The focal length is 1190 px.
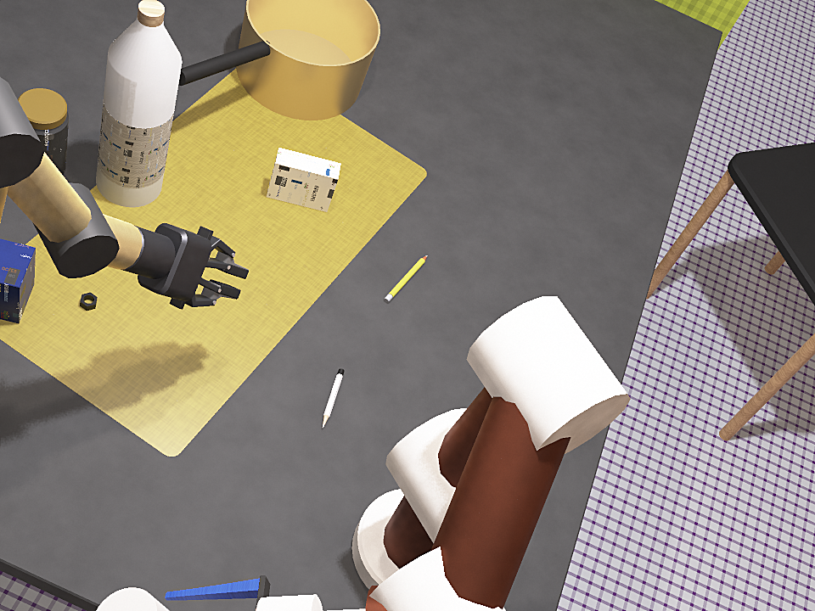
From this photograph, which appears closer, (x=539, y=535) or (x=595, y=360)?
(x=595, y=360)

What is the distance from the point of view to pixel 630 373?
259.5 centimetres

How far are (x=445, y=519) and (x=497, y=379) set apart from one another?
140mm

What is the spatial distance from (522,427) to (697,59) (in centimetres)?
124.2

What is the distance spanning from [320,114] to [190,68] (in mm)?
255

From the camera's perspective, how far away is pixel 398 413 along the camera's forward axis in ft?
4.980

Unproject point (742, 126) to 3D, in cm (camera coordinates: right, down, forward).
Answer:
(90.3, -48.2, 319.8)

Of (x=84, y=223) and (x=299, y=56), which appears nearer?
(x=84, y=223)

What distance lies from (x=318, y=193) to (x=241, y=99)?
0.735 ft

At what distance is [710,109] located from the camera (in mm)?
3202

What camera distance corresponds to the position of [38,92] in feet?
4.932

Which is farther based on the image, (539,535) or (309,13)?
(309,13)

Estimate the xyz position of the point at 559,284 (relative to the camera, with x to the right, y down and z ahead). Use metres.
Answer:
(0.220, -0.030, 1.720)

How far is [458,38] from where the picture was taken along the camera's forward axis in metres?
1.976

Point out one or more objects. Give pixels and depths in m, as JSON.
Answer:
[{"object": "box", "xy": [303, 180], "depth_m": 1.631}, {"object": "pot", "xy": [305, 41], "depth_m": 1.866}]

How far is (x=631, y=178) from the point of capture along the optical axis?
1893 mm

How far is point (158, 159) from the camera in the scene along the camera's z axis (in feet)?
5.045

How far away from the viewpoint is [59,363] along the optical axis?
56.23 inches
